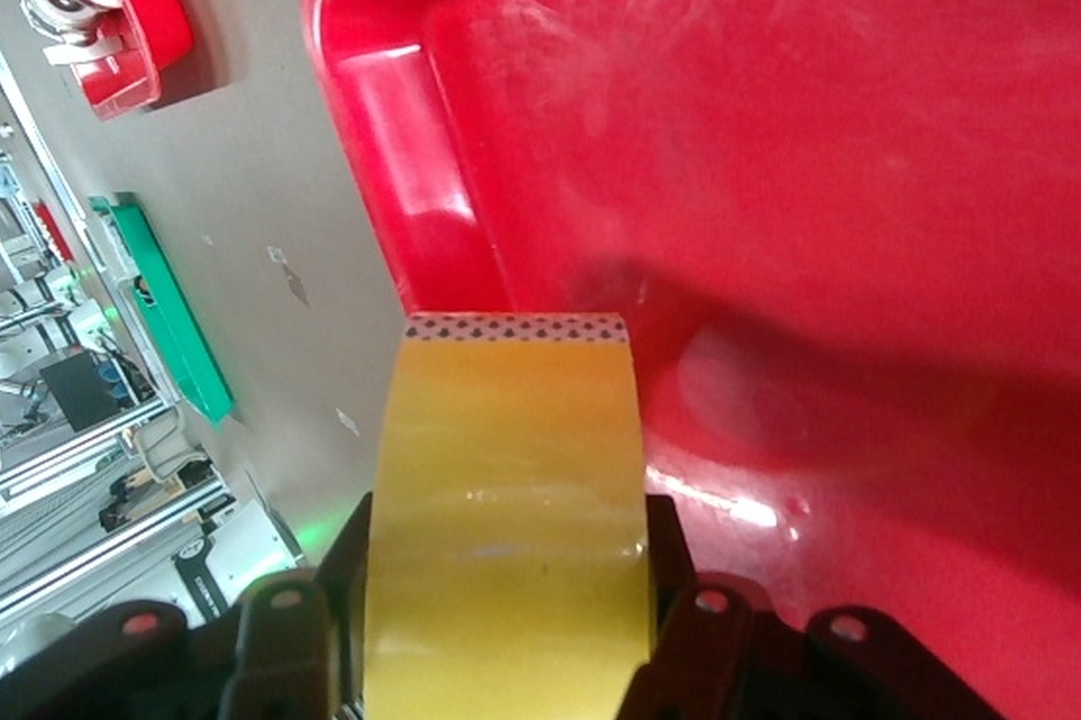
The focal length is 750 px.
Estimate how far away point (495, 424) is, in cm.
14.3
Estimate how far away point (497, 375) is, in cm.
15.2
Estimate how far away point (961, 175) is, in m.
0.12
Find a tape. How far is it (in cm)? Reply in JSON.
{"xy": [509, 513], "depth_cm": 13.2}
